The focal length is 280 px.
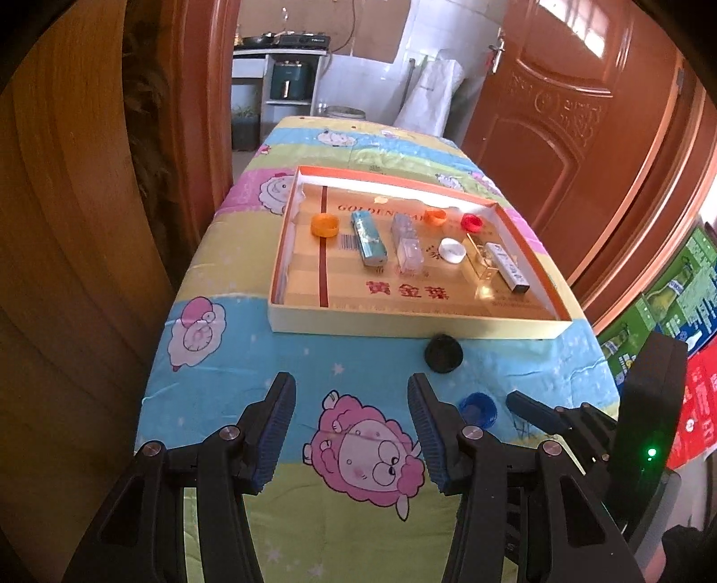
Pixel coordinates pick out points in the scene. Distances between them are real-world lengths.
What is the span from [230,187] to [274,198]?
8.5 cm

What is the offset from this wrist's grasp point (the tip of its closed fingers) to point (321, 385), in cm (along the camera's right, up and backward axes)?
(-2.2, -1.9, -5.2)

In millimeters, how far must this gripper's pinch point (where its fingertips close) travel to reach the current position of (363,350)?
76

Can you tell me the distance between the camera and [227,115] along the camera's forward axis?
26.2cm

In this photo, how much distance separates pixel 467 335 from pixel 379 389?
0.094m

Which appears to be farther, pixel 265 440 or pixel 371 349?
pixel 371 349

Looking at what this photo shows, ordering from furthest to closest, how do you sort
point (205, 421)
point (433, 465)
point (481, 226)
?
1. point (481, 226)
2. point (205, 421)
3. point (433, 465)

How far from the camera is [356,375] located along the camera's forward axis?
7.59 inches

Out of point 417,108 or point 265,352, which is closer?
point 265,352

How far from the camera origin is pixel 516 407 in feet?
0.608

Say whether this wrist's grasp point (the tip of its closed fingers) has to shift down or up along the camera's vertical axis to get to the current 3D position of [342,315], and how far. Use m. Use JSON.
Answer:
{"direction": "up", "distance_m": 0.029}

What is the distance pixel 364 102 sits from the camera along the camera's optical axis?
66.54 inches

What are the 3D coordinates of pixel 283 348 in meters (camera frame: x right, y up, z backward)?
(-0.051, -0.030, -0.195)

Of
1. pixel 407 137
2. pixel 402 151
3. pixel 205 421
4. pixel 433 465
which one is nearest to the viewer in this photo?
pixel 433 465

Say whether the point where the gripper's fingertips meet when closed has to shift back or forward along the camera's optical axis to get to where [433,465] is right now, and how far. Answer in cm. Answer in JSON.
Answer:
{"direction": "back", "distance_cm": 5.4}

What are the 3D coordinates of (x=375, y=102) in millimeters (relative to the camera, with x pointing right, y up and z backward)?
(166, 1570, -1695)

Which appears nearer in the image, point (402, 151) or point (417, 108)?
point (402, 151)

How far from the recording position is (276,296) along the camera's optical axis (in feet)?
0.655

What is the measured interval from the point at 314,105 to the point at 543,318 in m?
1.753

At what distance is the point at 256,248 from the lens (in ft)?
0.834

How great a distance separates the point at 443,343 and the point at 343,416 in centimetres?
9.8

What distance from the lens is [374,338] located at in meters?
0.214

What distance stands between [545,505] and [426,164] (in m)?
0.559

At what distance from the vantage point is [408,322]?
0.200 m

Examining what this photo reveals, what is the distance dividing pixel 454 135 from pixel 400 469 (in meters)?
1.713

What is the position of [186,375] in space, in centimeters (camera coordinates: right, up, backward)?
(-11.8, -4.8, -16.5)

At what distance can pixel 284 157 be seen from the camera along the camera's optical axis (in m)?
0.406
